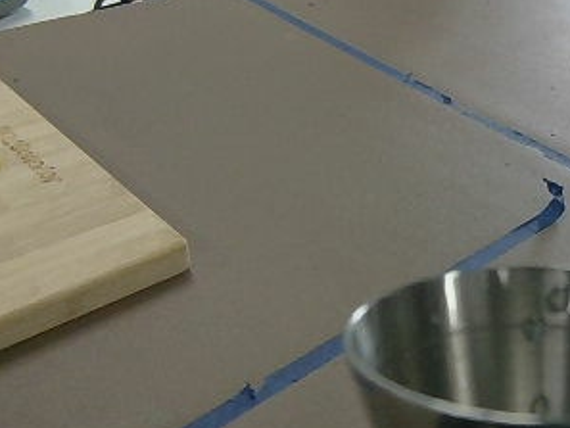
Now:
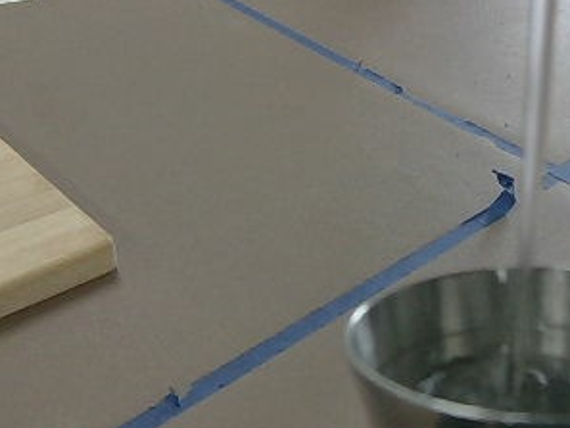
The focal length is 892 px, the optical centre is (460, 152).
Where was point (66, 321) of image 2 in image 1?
[145, 318]
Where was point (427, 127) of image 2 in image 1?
[476, 137]
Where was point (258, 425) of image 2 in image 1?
[329, 417]
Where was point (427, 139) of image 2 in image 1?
[477, 148]
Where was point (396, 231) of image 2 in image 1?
[451, 236]
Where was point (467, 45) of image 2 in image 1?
[512, 57]
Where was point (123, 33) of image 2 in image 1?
[183, 44]
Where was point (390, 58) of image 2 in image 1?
[438, 70]
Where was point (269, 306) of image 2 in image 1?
[334, 306]
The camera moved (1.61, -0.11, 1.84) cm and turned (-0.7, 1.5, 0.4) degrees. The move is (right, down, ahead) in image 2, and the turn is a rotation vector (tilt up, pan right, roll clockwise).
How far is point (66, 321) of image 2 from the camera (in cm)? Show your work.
Same point in image 1: (145, 318)
Lens distortion: small
Without the rotation = (145, 318) rotated by (0.7, -1.5, -0.4) degrees = (120, 311)
Shift in x = 120 - 66 = 54 px
Pixels from centre = 120 - 460 = -340 px
Depth = (focal length × move right - pixels from centre × move ahead) / shift = (892 × 1.61 - (-340) × 1.84) / 54 = (1436.12 - (-625.6)) / 54 = 2061.72 / 54 = 38.2 cm
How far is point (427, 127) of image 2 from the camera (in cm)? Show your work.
Same point in image 1: (476, 137)
Lens distortion: small
Without the rotation = (476, 137) rotated by (0.7, -1.5, -0.4) degrees = (453, 126)
Shift in x = 453 - 427 = 26 px
Pixels from centre = 453 - 460 = -7 px
Depth = (focal length × move right - pixels from centre × move ahead) / shift = (892 × 1.61 - (-7) × 1.84) / 26 = (1436.12 - (-12.88)) / 26 = 1449 / 26 = 55.7 cm
